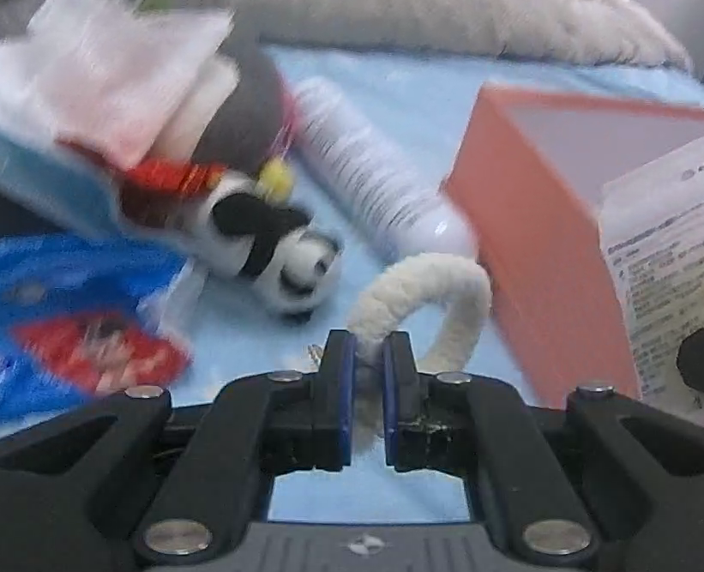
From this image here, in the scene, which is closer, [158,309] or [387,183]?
[158,309]

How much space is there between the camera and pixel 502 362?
0.42 metres

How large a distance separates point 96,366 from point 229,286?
0.372ft

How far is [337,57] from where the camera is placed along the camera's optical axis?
2.170 feet

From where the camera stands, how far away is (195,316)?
1.290 feet

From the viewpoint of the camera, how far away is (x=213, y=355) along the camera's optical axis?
37.5 centimetres

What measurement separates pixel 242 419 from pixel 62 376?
0.27 m

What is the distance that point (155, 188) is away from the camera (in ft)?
1.11

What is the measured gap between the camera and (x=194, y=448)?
83 millimetres

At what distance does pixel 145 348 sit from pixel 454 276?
0.770ft

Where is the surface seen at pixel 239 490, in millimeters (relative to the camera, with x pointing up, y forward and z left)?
(-24, 73, 13)

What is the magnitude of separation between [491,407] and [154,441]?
5.2 centimetres

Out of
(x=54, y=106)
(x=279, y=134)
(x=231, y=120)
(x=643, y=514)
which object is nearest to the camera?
(x=643, y=514)

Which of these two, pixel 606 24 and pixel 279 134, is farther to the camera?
pixel 606 24

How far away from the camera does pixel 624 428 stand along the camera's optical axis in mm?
89

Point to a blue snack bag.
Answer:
[71, 328]

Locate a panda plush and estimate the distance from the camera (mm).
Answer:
[277, 245], 393 mm

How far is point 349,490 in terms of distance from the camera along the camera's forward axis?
1.076 feet

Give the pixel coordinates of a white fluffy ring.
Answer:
(427,298)

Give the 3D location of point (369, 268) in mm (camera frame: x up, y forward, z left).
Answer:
(12, 457, -12)

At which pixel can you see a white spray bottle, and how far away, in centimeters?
(370,181), 46.1 centimeters
